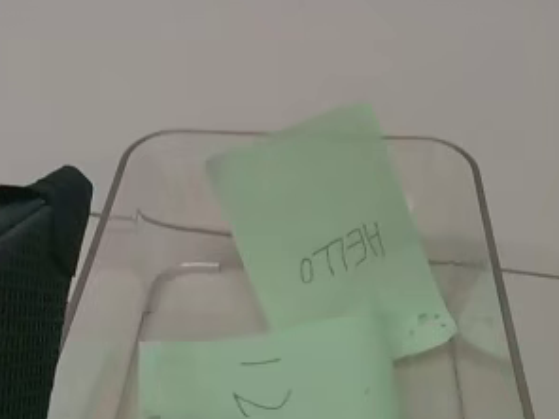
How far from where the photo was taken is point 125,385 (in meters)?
0.205

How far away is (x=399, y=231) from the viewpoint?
0.683 feet

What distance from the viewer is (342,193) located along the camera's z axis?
0.700ft

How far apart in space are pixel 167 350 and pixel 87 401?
0.024 m

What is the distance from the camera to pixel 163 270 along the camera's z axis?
232 millimetres

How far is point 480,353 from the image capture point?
0.718 ft

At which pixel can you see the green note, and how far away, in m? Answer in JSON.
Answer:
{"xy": [329, 246], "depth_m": 0.212}

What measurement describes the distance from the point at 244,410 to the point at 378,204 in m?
0.066

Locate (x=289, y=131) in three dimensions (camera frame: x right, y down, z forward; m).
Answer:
(0.003, -0.023, 0.218)

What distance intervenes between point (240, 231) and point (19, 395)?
143mm

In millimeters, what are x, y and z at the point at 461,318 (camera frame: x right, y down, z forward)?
(55, 32, 227)

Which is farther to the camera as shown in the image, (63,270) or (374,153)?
(374,153)

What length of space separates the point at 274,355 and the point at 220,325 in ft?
0.076

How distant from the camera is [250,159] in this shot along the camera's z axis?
21.9cm

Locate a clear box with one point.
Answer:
(301, 359)

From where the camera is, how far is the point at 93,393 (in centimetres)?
20.3

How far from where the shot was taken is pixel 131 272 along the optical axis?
0.754 ft

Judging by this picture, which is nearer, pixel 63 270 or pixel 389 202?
pixel 63 270
